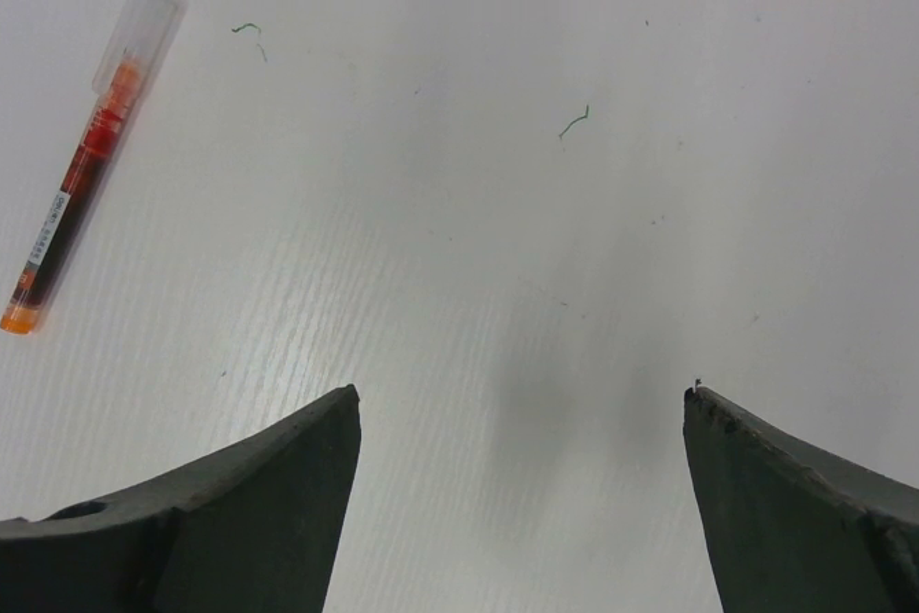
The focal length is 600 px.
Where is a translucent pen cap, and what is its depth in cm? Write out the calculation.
Location: (142, 47)
Endpoints: (113, 35), (160, 55)
Span in the image = √((160 - 113)² + (55 - 35)²) = 51 px
Physical span ≈ 2.0 cm
Depth = focal length · physical span / span in the image = 600 · 2.0 / 51 = 23.5 cm
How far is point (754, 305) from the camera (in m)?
0.23
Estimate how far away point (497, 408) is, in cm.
23.5
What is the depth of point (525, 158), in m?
0.23
